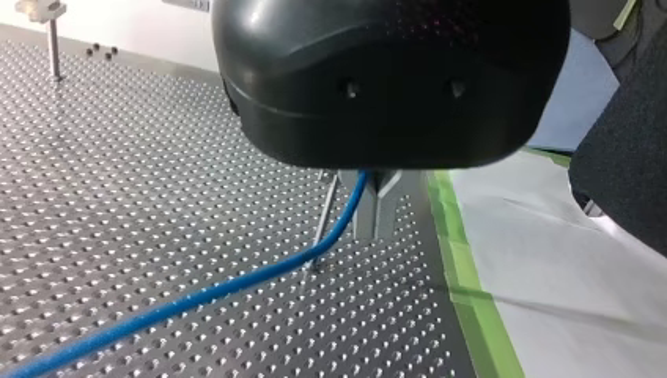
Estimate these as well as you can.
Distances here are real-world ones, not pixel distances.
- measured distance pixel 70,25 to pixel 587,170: 124.4 cm
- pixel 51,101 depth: 63.2 cm
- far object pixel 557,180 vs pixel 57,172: Pixel 557,180
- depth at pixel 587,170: 87.1 cm
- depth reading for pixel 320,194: 61.0 cm
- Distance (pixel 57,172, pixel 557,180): 78.0 cm
